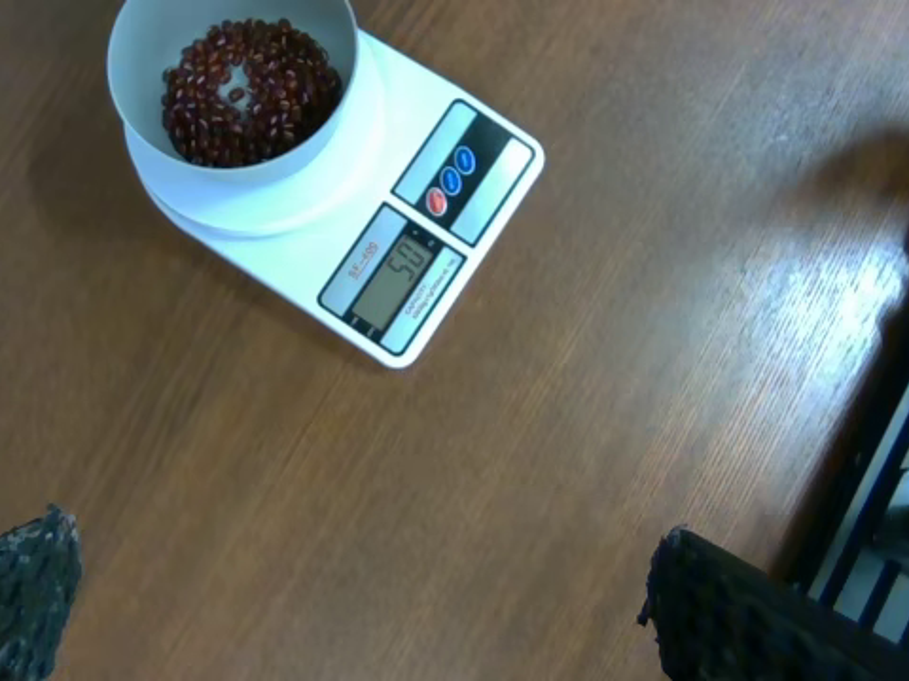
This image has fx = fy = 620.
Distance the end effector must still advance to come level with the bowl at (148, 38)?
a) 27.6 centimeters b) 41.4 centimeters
a)
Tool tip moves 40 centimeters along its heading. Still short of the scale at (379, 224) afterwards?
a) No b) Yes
a)
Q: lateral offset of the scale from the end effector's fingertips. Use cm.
right by 0.3 centimeters
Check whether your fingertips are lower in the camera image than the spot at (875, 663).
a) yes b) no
b)
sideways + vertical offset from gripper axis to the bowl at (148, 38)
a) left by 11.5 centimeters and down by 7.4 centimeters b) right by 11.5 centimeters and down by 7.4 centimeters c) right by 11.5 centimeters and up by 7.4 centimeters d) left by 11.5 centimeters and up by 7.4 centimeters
d)
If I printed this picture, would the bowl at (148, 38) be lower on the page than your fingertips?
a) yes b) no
b)
